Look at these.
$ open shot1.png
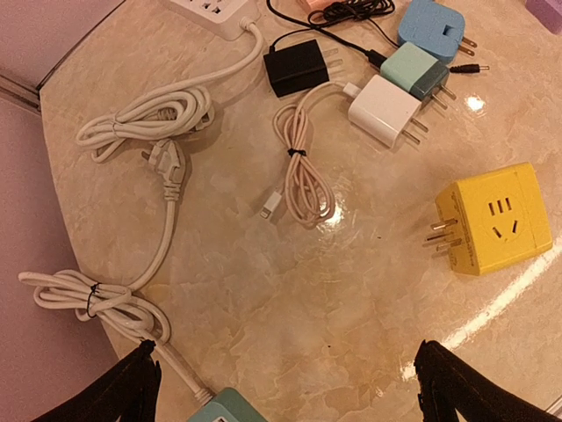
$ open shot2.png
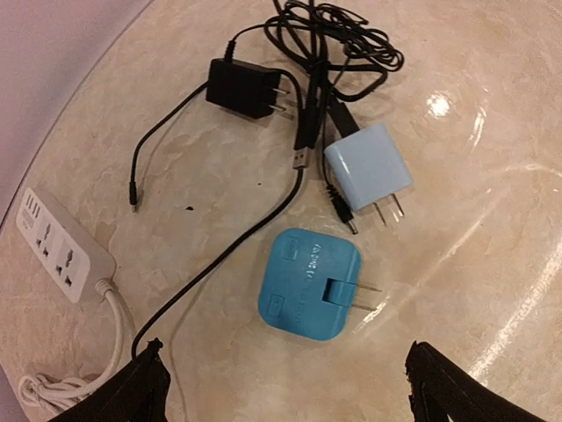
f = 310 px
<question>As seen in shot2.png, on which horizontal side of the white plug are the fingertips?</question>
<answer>right</answer>
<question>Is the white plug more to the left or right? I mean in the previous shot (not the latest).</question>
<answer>right</answer>
